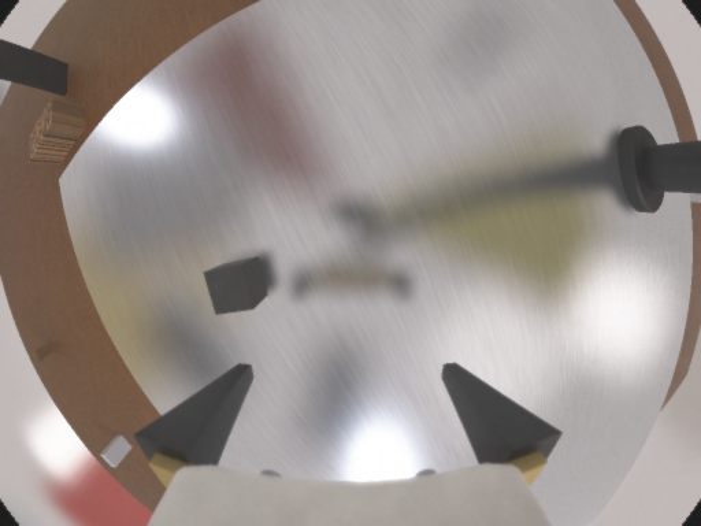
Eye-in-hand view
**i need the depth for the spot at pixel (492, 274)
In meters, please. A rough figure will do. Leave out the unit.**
0.16

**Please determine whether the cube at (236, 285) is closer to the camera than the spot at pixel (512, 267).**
yes

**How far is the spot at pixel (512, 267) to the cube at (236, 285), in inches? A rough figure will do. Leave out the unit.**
7

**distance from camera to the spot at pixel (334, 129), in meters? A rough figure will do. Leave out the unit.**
0.15

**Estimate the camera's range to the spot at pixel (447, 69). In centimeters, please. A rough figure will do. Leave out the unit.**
14

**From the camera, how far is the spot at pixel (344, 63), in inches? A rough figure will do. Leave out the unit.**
5

